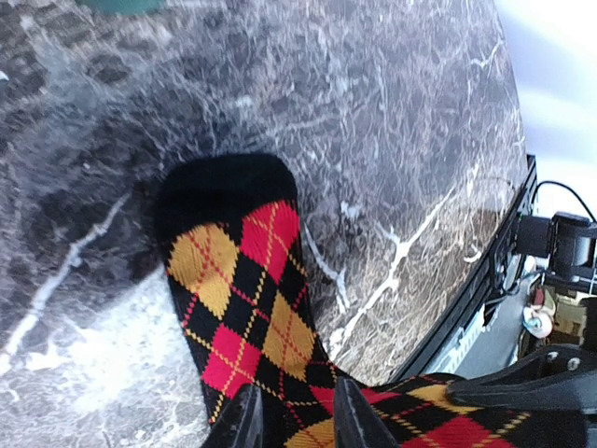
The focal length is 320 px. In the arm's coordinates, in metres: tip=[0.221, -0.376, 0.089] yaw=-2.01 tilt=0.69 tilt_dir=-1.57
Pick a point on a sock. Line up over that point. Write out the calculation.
Sock: at (229, 221)
Going straight down, the gripper lands at: (214, 325)
Error right in the image: about 0.008 m
Error up in the image: about 0.049 m
Image right, in the arm's axes = (cos(yaw), sin(yaw)) = (cos(-2.01), sin(-2.01)) = (-0.425, -0.905)
Image up, in the arm's axes = (-sin(yaw), cos(yaw)) = (0.905, -0.425)
Move = error right * image right + error up * image up = 0.008 * (-0.425, -0.905) + 0.049 * (0.905, -0.425) = (0.041, -0.028) m
Goal = tip + move = (0.221, -0.376) + (0.041, -0.028) = (0.262, -0.404) m
Distance to move = sqrt(0.041^2 + (-0.028)^2) = 0.050 m
Already lined up (within 0.02 m)? 0.050 >= 0.02, so no
